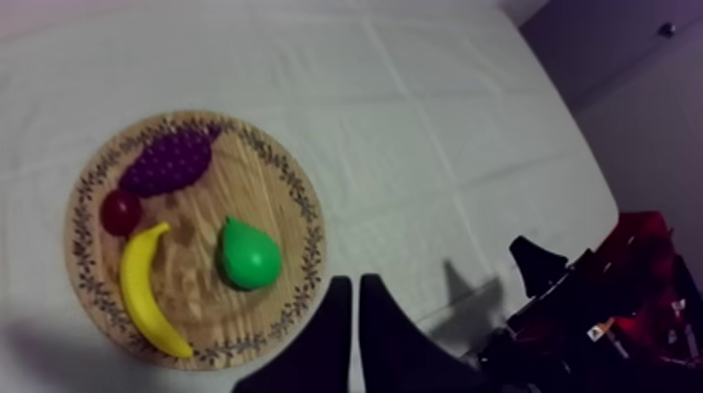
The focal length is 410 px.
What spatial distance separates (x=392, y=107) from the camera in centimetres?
67.8

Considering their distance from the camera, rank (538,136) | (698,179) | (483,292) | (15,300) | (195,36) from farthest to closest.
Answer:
1. (698,179)
2. (538,136)
3. (483,292)
4. (195,36)
5. (15,300)

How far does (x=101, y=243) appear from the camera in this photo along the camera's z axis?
399 mm

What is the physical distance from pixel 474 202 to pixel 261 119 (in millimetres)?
386

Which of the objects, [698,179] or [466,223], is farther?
[698,179]

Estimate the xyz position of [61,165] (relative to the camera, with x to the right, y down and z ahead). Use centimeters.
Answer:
(-36.1, -4.3, 40.8)

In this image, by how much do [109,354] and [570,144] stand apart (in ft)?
3.460

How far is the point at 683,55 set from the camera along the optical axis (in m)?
0.997

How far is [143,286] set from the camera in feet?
1.241

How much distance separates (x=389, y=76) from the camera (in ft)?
2.308

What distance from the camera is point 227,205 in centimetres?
49.4

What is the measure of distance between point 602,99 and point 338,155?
127.8cm

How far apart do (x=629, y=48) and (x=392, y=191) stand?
124.3 centimetres

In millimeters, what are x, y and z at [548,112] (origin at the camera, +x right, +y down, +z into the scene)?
(504, -224, 930)

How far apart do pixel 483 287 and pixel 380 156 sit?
27.5 cm

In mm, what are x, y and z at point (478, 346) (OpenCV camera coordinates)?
(201, 232, 588)

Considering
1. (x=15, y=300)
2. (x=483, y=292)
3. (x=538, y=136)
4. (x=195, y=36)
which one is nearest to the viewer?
(x=15, y=300)

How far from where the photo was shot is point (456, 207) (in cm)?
66.5

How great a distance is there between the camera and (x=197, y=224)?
468 mm

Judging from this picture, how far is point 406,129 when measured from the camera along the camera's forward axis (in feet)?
2.212

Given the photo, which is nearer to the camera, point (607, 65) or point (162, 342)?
point (162, 342)

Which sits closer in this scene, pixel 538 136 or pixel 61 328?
pixel 61 328

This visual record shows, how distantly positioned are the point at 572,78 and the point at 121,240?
5.298 feet
